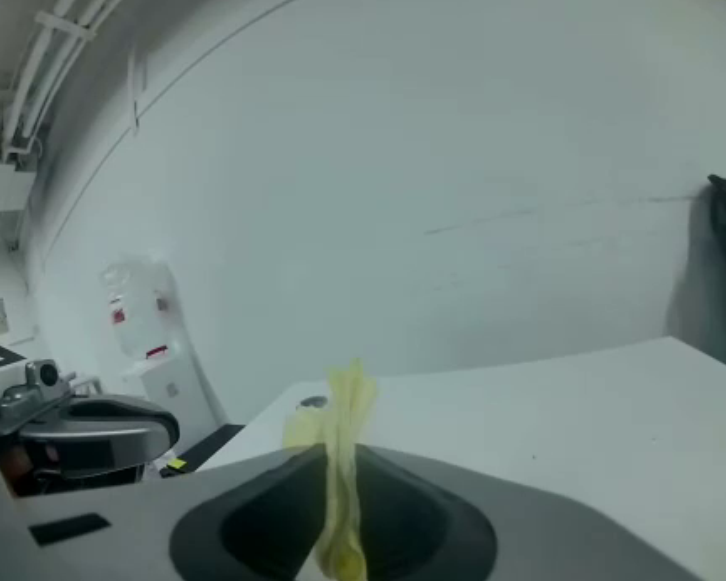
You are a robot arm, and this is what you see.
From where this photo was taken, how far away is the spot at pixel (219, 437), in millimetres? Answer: I'd estimate 942 millimetres.
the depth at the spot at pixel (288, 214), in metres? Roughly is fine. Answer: Depth: 0.81 metres.
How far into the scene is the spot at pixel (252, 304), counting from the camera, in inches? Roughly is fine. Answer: Somewhere near 35 inches.
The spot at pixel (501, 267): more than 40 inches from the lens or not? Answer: nope
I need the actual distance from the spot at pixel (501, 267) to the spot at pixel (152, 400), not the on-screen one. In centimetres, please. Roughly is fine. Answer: I'd say 135 centimetres.
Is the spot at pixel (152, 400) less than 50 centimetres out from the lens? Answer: nope
